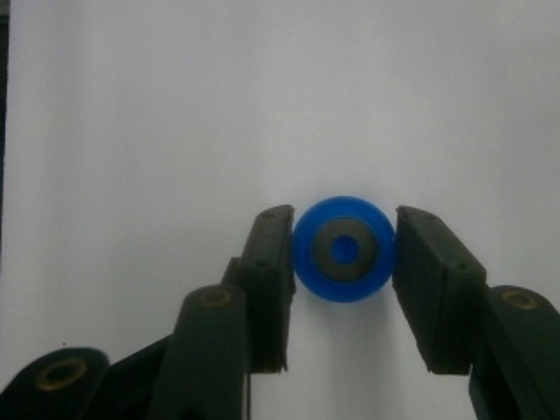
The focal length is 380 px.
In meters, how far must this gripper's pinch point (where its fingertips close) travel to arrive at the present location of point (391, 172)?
0.031

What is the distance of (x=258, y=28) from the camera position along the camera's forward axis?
13.5 centimetres

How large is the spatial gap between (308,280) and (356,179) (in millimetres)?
49

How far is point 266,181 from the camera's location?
0.128 metres

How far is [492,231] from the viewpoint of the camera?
0.120 m

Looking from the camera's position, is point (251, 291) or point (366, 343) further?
point (366, 343)

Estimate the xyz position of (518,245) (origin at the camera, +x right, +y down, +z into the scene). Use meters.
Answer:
(0.079, 0.012, 0.119)

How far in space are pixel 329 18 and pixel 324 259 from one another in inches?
3.66

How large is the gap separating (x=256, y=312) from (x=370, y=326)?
0.062m

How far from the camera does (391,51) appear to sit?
13.1cm

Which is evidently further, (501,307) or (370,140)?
(370,140)

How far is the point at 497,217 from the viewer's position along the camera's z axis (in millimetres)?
121

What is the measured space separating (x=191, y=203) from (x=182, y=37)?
0.060 m

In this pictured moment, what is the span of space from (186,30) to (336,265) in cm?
10.2

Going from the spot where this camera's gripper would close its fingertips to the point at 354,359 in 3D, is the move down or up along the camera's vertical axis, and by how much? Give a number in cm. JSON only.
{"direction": "down", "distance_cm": 4.1}

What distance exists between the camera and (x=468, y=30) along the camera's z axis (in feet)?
0.425

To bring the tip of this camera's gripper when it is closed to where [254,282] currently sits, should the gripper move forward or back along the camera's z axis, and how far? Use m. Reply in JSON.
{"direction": "back", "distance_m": 0.042}

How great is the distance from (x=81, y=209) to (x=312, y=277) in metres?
0.087

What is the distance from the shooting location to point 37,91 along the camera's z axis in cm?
13.8

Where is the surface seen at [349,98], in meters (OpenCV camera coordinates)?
(0.024, -0.038, 0.130)

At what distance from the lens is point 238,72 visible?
13.4cm

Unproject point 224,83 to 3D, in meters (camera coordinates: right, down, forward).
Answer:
(-0.019, -0.044, 0.134)

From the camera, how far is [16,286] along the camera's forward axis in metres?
0.131

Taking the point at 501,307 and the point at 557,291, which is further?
the point at 557,291

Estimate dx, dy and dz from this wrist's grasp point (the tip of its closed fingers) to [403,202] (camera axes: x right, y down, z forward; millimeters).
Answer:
(24, -9, 13)
